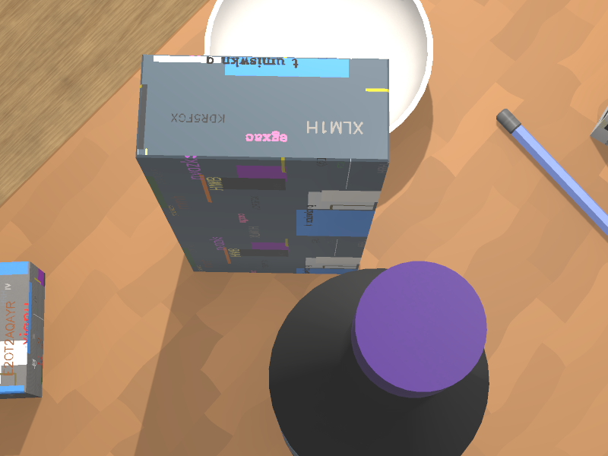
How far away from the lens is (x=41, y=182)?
0.538 metres

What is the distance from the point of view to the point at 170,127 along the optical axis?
1.111 ft

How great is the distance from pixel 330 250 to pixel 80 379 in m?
0.155

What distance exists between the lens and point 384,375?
21.3cm

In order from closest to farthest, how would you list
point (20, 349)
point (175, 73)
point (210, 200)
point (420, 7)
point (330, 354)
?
1. point (330, 354)
2. point (175, 73)
3. point (210, 200)
4. point (20, 349)
5. point (420, 7)

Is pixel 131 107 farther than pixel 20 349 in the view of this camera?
Yes

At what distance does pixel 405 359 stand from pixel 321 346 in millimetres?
79

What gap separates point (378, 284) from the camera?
8.61 inches

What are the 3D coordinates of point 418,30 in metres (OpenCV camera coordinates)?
(0.064, -0.110, 0.530)

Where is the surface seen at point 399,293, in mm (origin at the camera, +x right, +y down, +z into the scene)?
(22, 15, 218)

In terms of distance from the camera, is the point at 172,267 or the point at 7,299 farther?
the point at 172,267

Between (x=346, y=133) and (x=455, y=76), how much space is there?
23.7cm

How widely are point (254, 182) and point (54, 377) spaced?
0.212m

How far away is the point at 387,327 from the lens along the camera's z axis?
8.51 inches

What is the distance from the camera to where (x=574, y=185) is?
0.532 metres

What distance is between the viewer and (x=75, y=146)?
0.544m

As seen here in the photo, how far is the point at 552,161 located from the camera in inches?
21.07
